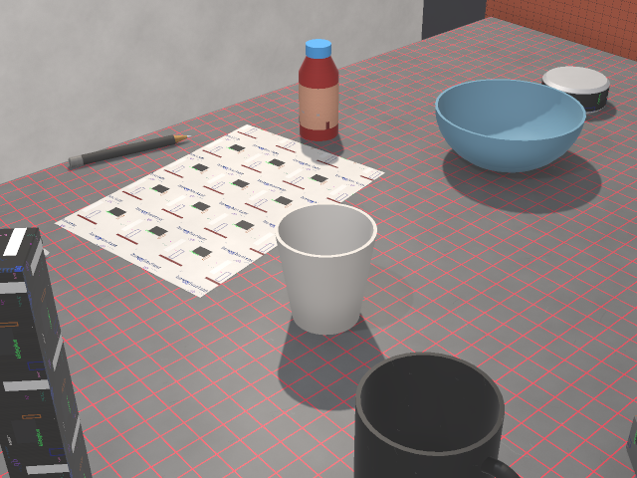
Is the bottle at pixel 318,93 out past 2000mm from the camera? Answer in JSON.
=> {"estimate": false}
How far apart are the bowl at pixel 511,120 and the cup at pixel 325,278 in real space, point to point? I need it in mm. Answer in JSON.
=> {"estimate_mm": 456}
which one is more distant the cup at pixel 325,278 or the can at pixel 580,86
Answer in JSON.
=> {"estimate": "can"}
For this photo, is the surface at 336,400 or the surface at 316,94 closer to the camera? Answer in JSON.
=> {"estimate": "surface at 336,400"}
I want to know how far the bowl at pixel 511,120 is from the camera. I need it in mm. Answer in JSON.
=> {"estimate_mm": 1047}
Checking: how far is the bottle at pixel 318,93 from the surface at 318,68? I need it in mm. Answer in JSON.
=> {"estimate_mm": 29}
